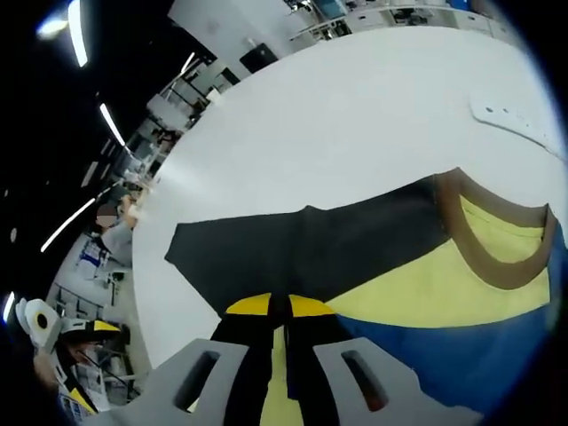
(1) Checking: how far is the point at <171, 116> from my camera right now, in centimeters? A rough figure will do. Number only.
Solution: 440
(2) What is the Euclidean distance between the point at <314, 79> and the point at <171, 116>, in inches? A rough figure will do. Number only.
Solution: 230
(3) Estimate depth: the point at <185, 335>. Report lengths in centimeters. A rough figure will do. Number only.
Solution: 21
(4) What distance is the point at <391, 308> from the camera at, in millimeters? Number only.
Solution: 100
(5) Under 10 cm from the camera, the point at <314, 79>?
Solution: no
